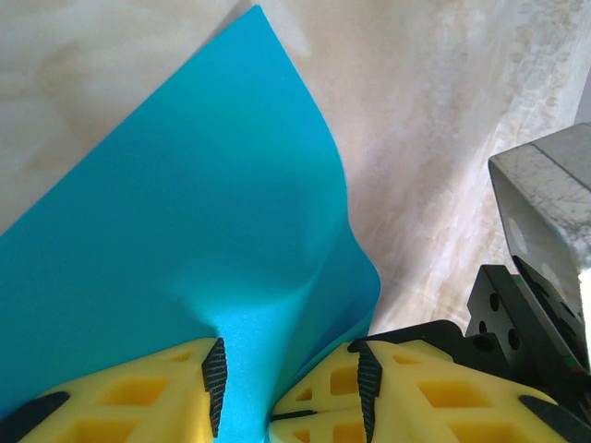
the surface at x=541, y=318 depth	4.7 inches
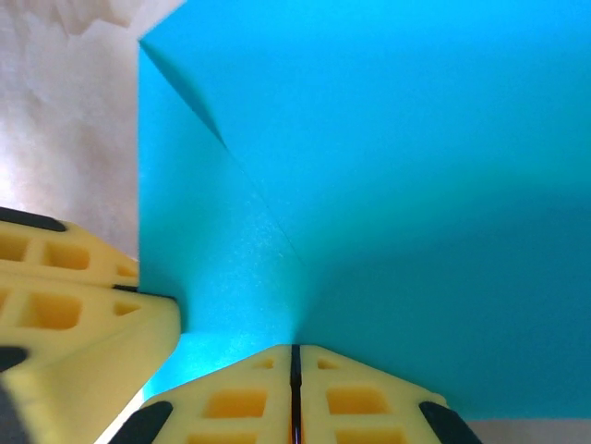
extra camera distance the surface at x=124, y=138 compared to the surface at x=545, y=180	2.4 inches
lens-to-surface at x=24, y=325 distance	2.9 inches
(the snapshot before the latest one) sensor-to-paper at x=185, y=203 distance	2.9 inches
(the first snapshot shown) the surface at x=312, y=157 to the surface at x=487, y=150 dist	6.6 inches
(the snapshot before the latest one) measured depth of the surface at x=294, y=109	3.5 inches
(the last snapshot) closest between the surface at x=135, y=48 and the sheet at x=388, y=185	the sheet at x=388, y=185
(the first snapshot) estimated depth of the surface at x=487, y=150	8.5 inches
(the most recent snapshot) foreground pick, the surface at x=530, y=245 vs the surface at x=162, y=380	the surface at x=530, y=245
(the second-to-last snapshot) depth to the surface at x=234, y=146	3.1 inches
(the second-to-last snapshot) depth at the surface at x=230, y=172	3.1 inches
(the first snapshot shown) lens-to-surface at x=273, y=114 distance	3.3 inches
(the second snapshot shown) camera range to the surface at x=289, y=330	3.6 inches
